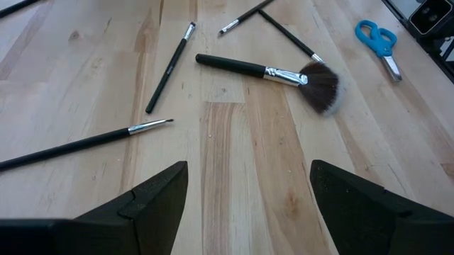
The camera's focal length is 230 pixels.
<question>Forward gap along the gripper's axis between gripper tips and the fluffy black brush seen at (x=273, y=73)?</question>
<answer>136 mm</answer>
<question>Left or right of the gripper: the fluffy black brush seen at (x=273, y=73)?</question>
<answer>Right</answer>
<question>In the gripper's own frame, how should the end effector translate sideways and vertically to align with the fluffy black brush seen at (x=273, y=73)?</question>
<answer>Right by 33 mm, then up by 31 mm</answer>
